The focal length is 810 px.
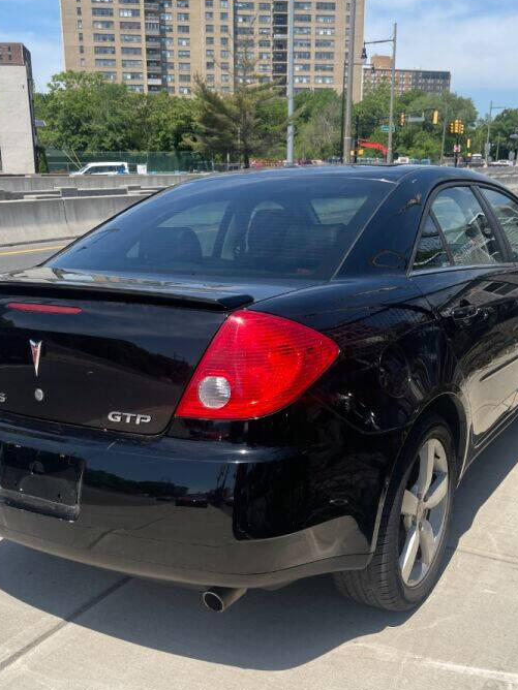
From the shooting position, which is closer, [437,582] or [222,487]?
[222,487]

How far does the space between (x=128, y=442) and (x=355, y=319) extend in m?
0.79

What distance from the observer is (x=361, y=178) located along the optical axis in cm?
342

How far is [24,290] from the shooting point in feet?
8.67

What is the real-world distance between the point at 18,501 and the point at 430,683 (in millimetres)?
1442

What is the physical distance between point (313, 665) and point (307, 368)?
1061 millimetres

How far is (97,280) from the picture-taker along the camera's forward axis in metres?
2.69

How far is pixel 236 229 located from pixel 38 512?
1383 millimetres

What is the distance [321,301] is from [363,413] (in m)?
0.37

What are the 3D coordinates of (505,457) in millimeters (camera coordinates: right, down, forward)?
(1434, 654, 4656)

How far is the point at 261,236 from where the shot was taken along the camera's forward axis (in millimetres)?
3167

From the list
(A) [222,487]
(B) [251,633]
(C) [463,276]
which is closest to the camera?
(A) [222,487]

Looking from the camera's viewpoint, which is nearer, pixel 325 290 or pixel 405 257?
pixel 325 290

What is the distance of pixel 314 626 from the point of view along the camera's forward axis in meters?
2.87

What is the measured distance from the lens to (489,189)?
13.8 ft

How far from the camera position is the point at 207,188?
3.73 meters

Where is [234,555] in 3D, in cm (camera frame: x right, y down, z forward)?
(-7, 59, 225)

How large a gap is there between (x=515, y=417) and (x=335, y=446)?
2187 millimetres

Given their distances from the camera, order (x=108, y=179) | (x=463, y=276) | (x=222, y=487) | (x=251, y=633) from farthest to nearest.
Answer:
(x=108, y=179), (x=463, y=276), (x=251, y=633), (x=222, y=487)

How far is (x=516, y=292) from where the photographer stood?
392 centimetres

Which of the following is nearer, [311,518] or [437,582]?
[311,518]

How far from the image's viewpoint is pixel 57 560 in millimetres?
3404

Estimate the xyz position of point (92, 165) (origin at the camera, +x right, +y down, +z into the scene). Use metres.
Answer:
(-9.53, -10.24, 47.03)
